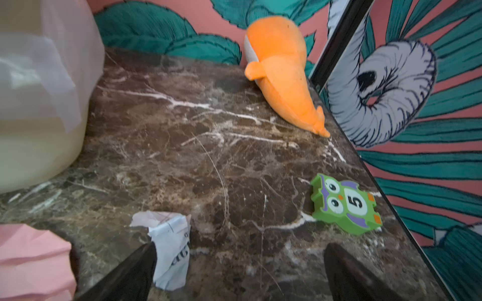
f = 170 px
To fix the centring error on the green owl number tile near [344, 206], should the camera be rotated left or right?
Right
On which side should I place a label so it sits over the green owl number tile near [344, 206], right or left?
Right
